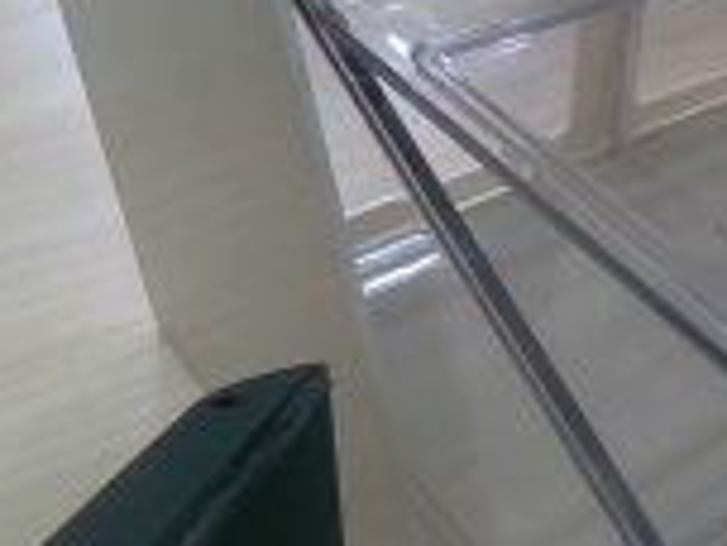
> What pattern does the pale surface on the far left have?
Faint wood-like grain lines
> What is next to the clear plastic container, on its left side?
A plain cream panel is next to the clear container on its left.
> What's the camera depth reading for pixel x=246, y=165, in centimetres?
Approx. 15.3 cm.
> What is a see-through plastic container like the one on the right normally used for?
It is normally used to hold or store things.
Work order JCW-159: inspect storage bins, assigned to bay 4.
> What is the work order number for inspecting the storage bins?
The work order number is JCW-159.
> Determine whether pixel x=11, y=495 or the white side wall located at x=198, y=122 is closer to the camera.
The white side wall located at x=198, y=122.
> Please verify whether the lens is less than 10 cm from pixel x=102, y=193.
Nope.
